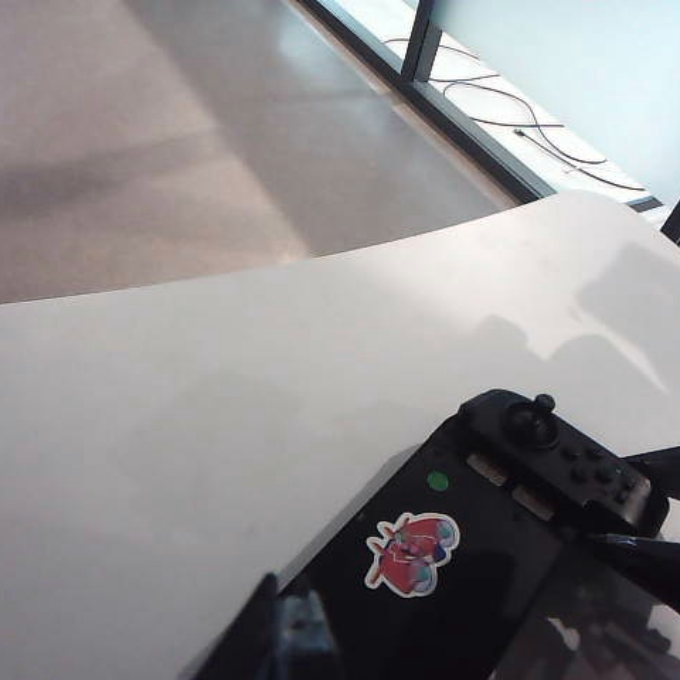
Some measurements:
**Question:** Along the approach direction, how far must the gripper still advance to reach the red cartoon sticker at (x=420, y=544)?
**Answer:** around 0.137 m

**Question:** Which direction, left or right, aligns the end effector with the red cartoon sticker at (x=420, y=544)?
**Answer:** right

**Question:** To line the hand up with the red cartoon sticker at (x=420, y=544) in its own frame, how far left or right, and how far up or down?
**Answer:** 0.040 m right, then 0.133 m down

